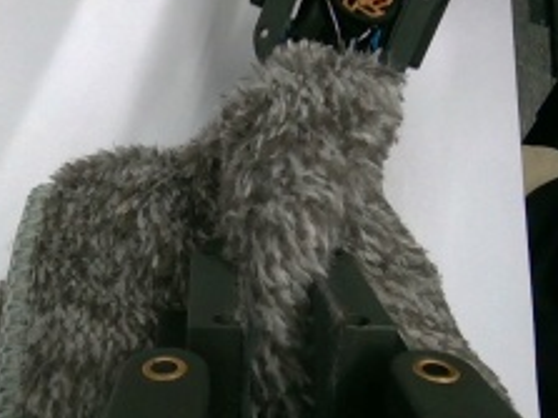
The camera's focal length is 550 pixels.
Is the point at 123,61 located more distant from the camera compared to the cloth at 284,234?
yes
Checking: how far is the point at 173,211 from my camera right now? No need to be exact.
11 centimeters
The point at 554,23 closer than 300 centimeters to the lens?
yes
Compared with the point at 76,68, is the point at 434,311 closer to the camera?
yes
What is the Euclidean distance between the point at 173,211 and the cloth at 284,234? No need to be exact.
3 centimeters
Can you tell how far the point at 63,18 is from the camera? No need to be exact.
23 centimeters
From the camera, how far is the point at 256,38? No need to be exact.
18 centimeters
